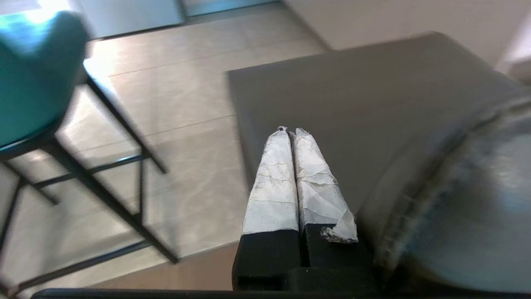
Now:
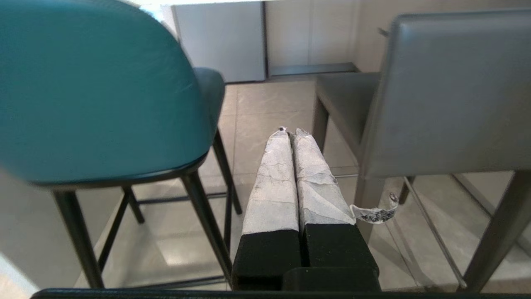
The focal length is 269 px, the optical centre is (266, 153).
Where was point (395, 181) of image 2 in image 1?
hidden
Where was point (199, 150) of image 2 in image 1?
[43, 115]
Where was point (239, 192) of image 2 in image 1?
[161, 151]
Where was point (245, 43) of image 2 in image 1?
out of view
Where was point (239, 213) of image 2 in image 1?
[162, 173]
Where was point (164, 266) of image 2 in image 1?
[86, 244]
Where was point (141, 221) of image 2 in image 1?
[54, 202]
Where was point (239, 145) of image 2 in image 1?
[159, 100]
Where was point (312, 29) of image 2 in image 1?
out of view
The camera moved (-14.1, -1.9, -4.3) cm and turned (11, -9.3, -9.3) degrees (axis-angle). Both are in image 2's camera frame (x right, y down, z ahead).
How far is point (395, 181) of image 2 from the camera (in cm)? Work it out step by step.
Match in image 1: hidden, so can't triangulate
Estimated depth ≈ 124.5 cm
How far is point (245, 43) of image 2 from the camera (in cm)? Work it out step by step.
Match in image 1: out of view, so can't triangulate
Estimated depth ≈ 206.8 cm
